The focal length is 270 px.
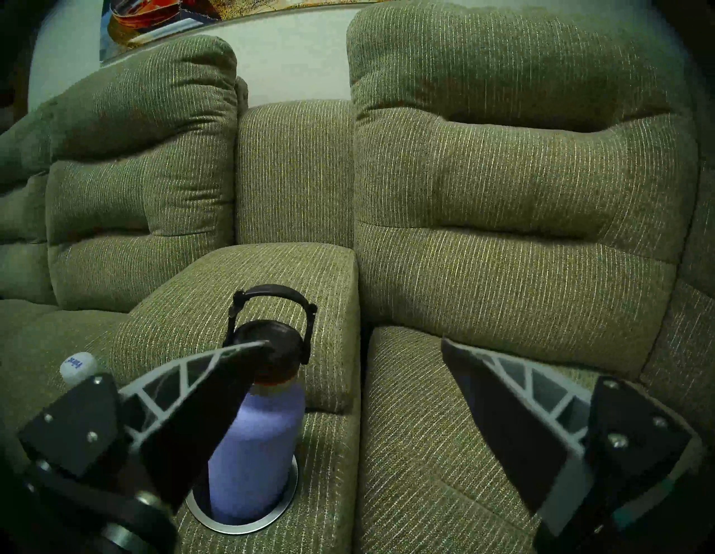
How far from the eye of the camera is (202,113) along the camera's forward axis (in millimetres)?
538

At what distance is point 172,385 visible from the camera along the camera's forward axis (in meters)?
0.07

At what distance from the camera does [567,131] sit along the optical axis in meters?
0.40

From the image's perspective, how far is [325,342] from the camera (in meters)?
0.29

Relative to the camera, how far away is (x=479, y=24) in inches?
15.06

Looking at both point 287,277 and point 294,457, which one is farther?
point 287,277

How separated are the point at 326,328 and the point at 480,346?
0.32 m

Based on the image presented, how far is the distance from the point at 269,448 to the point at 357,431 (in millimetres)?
151

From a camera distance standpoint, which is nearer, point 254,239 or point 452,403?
point 452,403

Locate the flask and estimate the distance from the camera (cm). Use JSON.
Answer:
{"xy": [259, 445], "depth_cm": 17.3}

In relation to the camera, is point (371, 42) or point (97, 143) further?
point (97, 143)

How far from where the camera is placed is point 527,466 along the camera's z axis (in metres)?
0.06

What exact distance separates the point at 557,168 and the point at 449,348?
0.44 m

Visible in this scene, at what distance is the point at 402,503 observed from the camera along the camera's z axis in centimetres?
24.8

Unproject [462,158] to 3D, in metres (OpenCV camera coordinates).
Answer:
(0.187, -0.194, 0.447)

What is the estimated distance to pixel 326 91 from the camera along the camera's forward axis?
82.3 centimetres

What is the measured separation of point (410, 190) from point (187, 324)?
0.41 meters

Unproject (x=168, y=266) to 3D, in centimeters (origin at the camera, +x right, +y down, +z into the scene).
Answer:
(-40.0, -1.1, 55.2)
